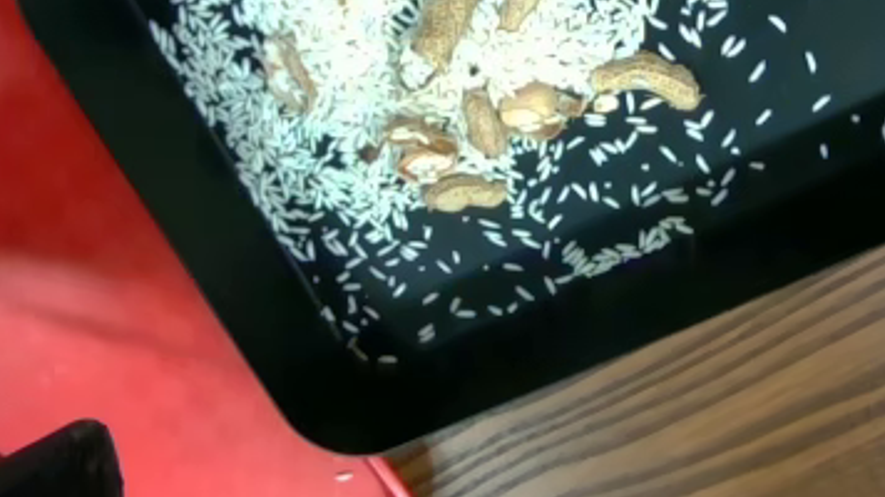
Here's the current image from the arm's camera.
* **end effector advance needed to reach the red tray @ column 11, row 296 (millimetres):** 170
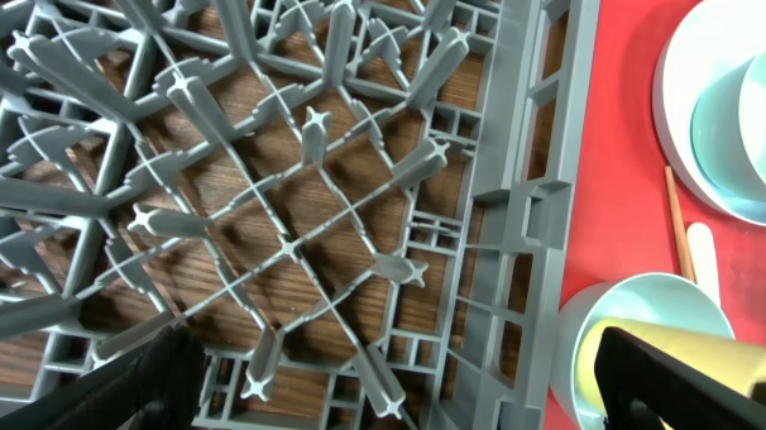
* **end effector advance needed to reach the plate @ column 743, row 19 (millimetres):** 285
